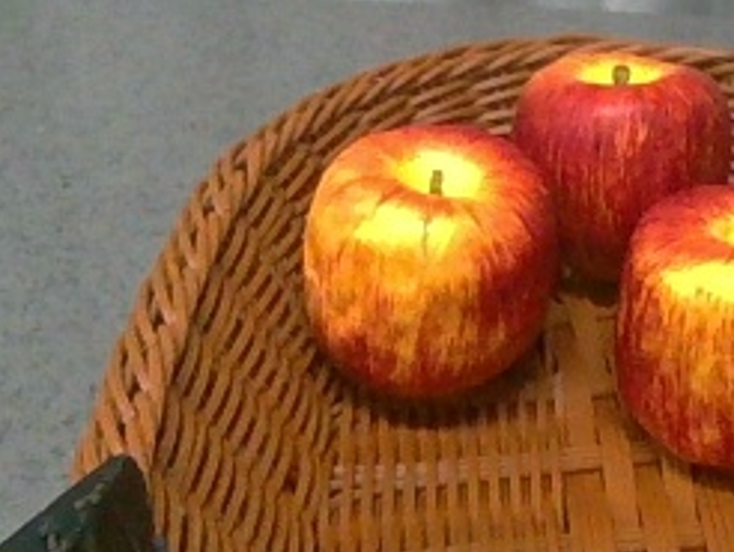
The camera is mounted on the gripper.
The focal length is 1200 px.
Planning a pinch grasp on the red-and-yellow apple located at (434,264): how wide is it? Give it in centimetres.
Around 7 centimetres, I'd say.
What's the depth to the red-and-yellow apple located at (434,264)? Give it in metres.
It's roughly 0.29 metres from the lens.
